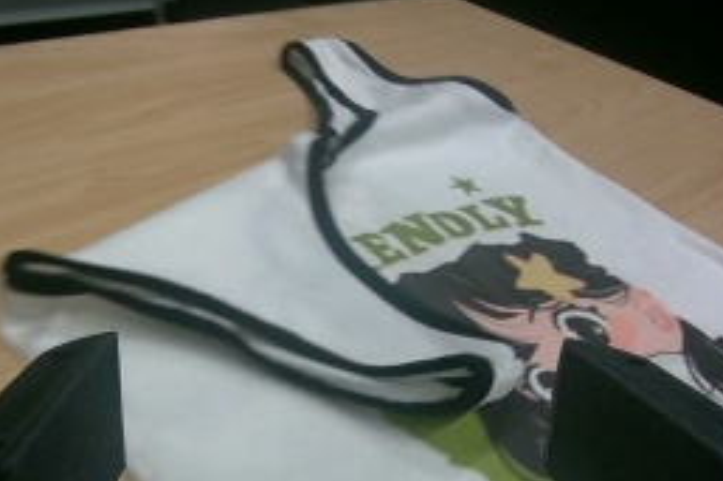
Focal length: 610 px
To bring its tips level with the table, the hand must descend 88 mm.
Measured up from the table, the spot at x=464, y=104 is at 21 mm.
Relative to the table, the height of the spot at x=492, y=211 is 0 mm.
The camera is 170 mm above the table.
